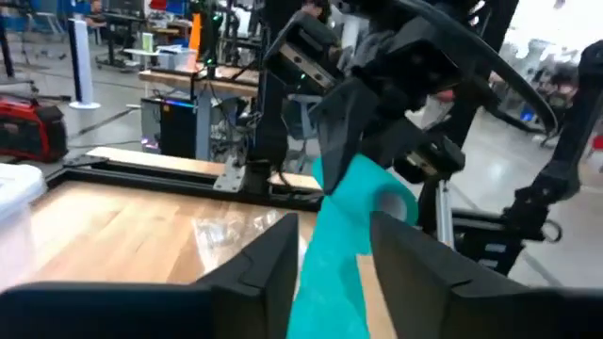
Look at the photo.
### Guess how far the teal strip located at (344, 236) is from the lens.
I'd estimate 18.4 cm.

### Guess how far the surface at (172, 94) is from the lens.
I'd estimate 227.6 cm.

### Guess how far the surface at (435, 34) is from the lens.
I'd estimate 19.2 cm.

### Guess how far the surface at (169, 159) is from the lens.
I'd estimate 73.4 cm.

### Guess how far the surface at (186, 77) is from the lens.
I'd estimate 196.0 cm.

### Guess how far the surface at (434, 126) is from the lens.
I'd estimate 57.5 cm.

